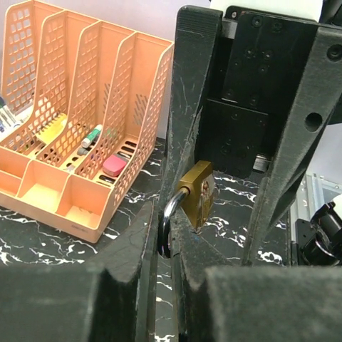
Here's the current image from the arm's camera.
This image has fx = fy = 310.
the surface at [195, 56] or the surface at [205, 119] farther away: the surface at [205, 119]
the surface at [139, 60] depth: 661 millimeters
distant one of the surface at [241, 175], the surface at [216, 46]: the surface at [241, 175]
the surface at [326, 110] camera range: 148 millimeters
